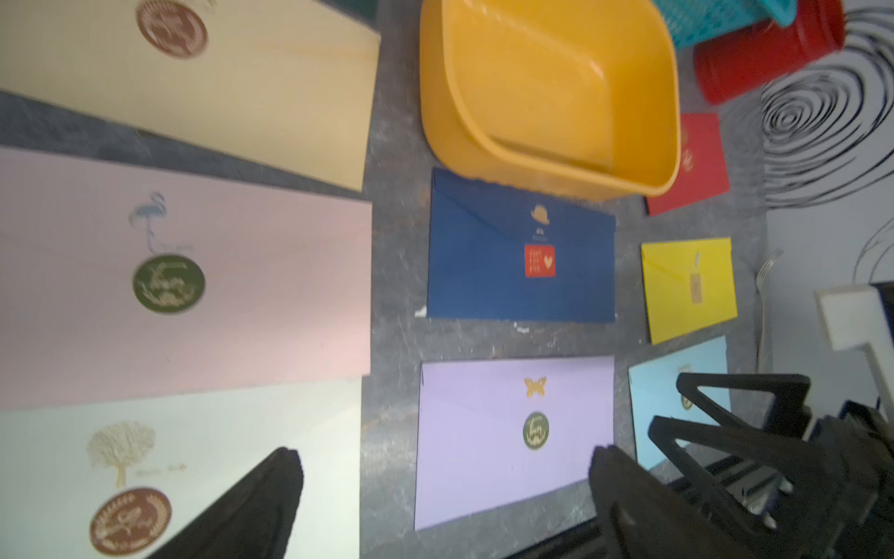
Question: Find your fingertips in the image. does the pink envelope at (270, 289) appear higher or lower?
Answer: In the image, the pink envelope at (270, 289) appears higher than the fingertips.

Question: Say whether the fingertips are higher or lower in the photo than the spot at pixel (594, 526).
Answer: The fingertips are higher in the photo.

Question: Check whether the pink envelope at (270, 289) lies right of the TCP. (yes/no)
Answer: no

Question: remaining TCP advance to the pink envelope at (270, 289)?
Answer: Around 10.2 cm forward.

